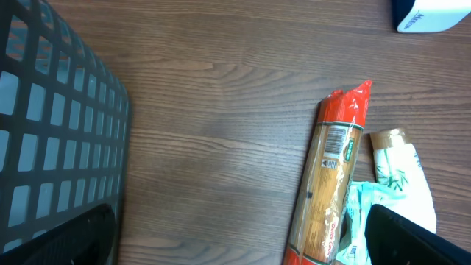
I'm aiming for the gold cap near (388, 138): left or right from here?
right

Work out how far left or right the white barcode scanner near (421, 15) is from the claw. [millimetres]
276 mm right

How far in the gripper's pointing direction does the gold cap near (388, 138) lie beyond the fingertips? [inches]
roughly 9.1 in

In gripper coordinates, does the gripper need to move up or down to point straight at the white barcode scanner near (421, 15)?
up

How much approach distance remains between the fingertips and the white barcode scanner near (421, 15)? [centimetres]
roughly 32.5 cm

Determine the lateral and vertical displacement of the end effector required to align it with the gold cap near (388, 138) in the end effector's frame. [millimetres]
218 mm right, 85 mm down

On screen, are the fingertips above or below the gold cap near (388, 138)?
below

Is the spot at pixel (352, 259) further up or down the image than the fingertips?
down

